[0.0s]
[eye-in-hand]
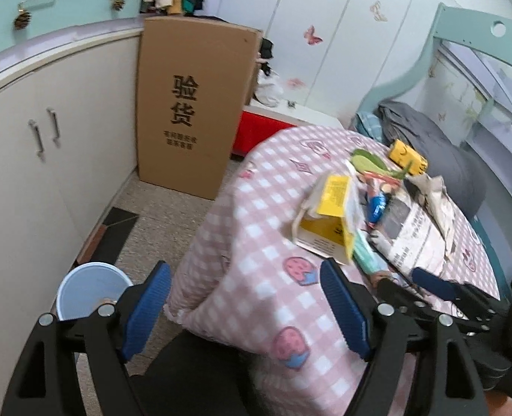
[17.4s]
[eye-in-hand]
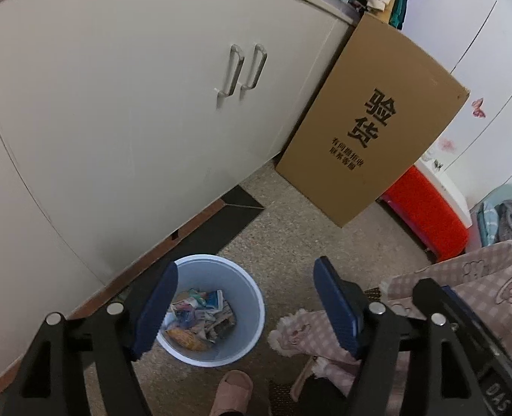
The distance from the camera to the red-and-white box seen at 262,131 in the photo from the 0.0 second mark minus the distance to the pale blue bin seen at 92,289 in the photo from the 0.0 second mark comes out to 71.8 centimetres.
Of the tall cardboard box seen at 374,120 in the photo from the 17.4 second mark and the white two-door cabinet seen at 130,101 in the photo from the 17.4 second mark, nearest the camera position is the white two-door cabinet.
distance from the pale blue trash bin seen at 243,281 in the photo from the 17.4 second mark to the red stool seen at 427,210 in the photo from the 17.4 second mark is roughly 116.2 centimetres
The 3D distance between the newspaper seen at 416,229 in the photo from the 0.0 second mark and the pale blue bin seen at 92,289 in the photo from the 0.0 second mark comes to 83.0 centimetres.
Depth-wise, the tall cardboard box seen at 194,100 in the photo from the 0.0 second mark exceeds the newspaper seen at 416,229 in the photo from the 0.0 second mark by 59.8 centimetres.
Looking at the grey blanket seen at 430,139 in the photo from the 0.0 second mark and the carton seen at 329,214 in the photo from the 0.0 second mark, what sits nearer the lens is the carton.
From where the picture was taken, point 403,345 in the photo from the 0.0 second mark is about 5.3 centimetres away.
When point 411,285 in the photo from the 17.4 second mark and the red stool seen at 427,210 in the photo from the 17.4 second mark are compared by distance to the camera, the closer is point 411,285 in the photo from the 17.4 second mark.
